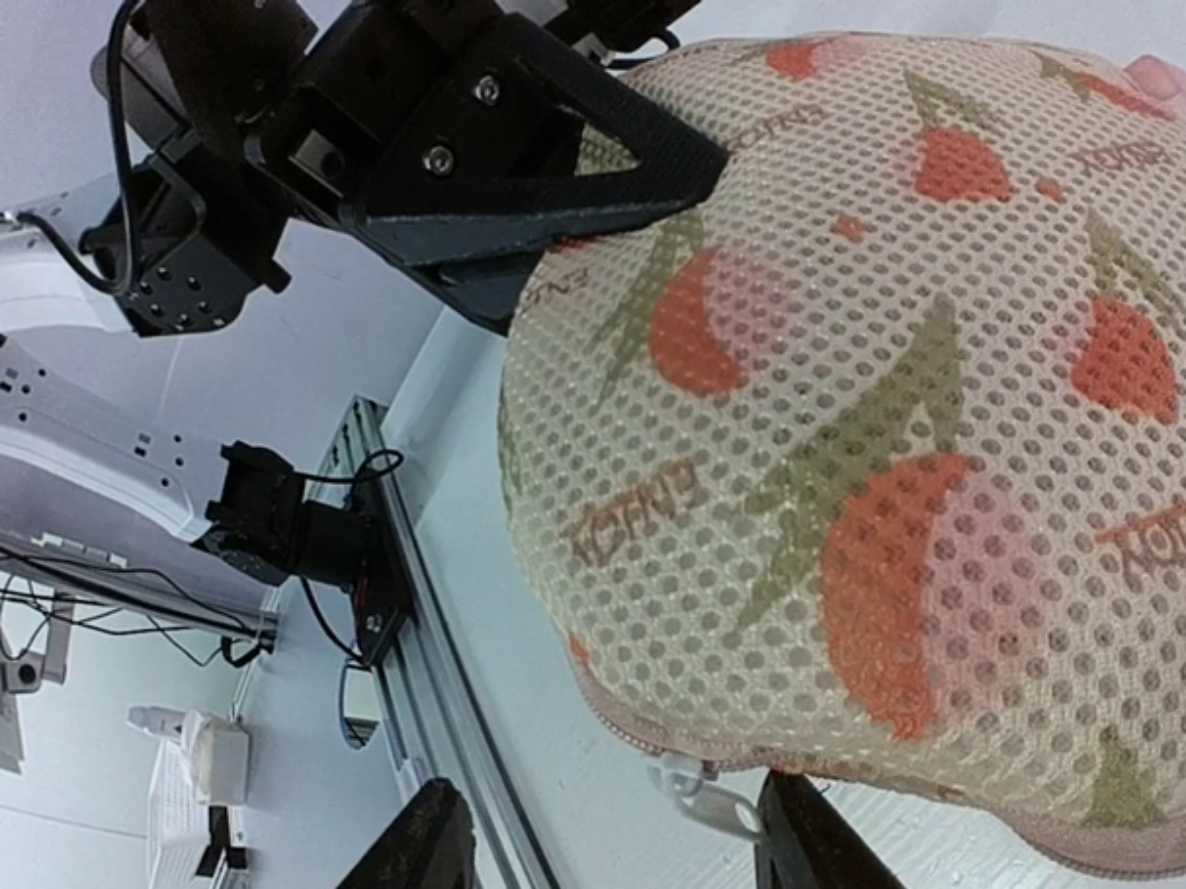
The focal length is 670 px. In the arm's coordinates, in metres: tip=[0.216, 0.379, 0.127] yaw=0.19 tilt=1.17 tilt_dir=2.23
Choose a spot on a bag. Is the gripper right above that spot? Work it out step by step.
Bag: at (874, 440)
Where the gripper would land: (939, 782)
Error right in the image ≈ 0.052 m (measured in the arm's xy plane; from this camera angle, the point appears left of the landing spot)
Error up in the image ≈ 0.040 m
Image right, in the arm's axes = (cos(yaw), sin(yaw)) = (cos(0.19), sin(0.19)) = (0.982, 0.189)
Image up, in the arm's axes = (-sin(yaw), cos(yaw)) = (-0.189, 0.982)
Move = error right × image right + error up × image up = 0.052 × (0.982, 0.189) + 0.040 × (-0.189, 0.982) = (0.044, 0.049) m
New position = tip + move = (0.216, 0.379) + (0.044, 0.049) = (0.260, 0.428) m
Length of the move = √(0.044² + 0.049²) = 0.066 m
Lined up (within 0.02 m)? 0.066 ≥ 0.02, so no
